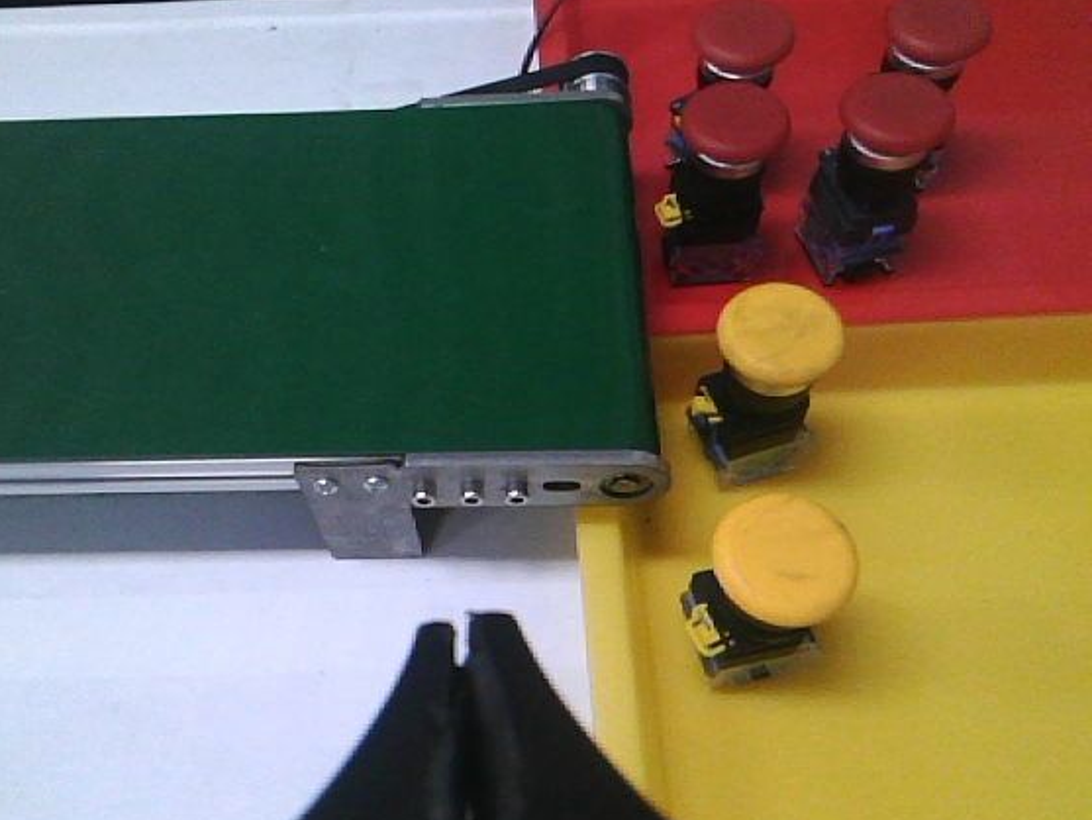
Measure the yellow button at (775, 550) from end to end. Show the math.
Actual size ≈ 3.7 cm
Endpoints: (733, 508), (835, 610)
Size in the image = sqrt((835 - 733)^2 + (610 - 508)^2) = 144 px
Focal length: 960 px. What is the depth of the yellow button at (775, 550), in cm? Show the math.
Depth = focal length * actual size / size in the image = 960 * 3.7 / 144 = 24.7 cm
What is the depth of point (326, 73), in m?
0.487
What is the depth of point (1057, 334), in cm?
35.2
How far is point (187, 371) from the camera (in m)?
0.313
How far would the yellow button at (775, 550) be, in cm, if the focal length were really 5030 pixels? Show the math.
Depth = focal length * actual size / size in the image = 5030 * 3.7 / 144 = 129.2 cm
